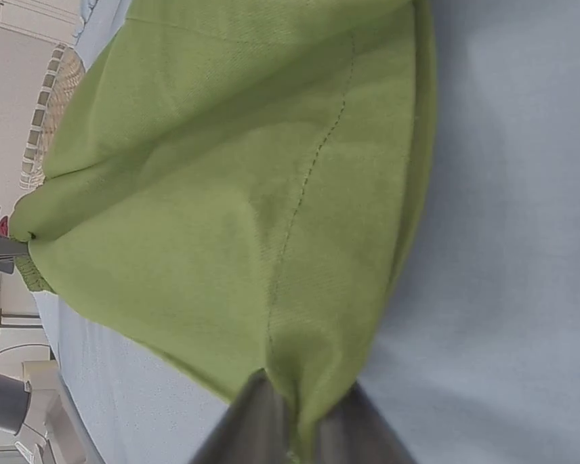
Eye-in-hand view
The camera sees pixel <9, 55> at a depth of 185 cm.
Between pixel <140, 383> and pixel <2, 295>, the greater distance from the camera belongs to pixel <2, 295>.
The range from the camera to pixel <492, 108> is 8 cm.
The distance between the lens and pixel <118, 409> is 26 cm.
